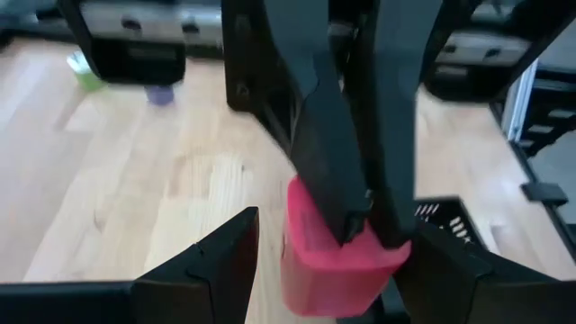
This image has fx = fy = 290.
extra depth of the point at (469, 129) over the point at (436, 61) = 0.305 metres
farther one between the point at (261, 190) and the red block at (328, 269) = the point at (261, 190)
camera depth of the point at (230, 298) = 0.072 metres
range to the point at (253, 18) = 0.090 metres
Euclidean the red block at (328, 269)–the point at (230, 298) = 0.025 metres
